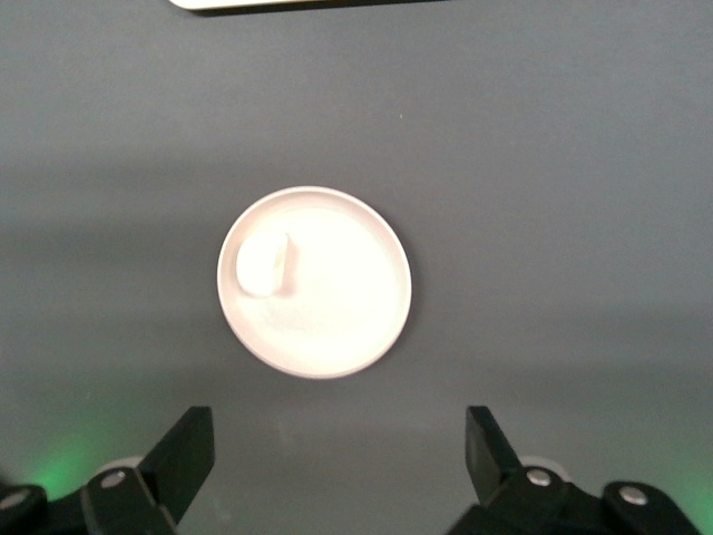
the plate at (335, 324) est. width = 195 millimetres
the plate at (335, 324) camera range = 449 millimetres
